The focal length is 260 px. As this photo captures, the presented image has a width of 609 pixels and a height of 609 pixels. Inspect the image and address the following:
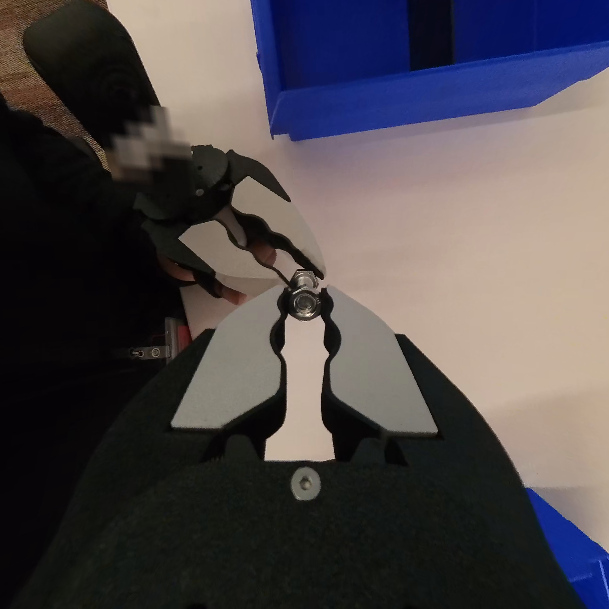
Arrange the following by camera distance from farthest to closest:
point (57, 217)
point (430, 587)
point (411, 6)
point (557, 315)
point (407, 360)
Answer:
point (557, 315) > point (411, 6) > point (57, 217) > point (407, 360) > point (430, 587)

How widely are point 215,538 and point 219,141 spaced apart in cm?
33.3

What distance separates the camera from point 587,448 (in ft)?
1.091

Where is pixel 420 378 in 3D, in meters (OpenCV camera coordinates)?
(0.034, 0.022, 0.075)

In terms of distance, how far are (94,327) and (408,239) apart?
318 millimetres

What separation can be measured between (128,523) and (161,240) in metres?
0.162

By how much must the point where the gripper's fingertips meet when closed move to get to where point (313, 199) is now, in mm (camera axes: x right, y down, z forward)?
(11, -108, 146)

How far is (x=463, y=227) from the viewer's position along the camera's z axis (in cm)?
29.2

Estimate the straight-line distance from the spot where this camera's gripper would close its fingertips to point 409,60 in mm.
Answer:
290

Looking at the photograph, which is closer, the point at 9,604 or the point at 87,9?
the point at 87,9

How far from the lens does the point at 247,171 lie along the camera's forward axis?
0.184 metres

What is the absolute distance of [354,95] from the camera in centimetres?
19.5

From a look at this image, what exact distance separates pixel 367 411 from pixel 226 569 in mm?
41

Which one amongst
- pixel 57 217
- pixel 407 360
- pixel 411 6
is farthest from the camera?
pixel 411 6

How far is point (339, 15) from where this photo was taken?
25.7cm

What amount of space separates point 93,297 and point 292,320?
191 millimetres

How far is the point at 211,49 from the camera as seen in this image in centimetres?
26.6

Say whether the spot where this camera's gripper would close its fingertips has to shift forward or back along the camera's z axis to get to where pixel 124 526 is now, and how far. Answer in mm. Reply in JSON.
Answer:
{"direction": "back", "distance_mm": 100}

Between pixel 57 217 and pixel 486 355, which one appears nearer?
pixel 57 217

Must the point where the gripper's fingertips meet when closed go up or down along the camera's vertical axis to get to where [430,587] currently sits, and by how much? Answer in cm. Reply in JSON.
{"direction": "down", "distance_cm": 5.2}

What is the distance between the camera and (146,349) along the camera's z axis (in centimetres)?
24.6

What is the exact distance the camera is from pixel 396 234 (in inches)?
11.59

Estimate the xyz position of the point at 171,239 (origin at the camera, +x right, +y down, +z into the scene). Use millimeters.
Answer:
(-88, -43, 169)

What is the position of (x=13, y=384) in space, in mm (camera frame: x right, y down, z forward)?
(-179, 49, 157)

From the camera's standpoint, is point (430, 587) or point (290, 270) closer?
point (430, 587)

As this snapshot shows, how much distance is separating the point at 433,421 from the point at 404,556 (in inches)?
1.20

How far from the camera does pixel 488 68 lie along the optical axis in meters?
0.183
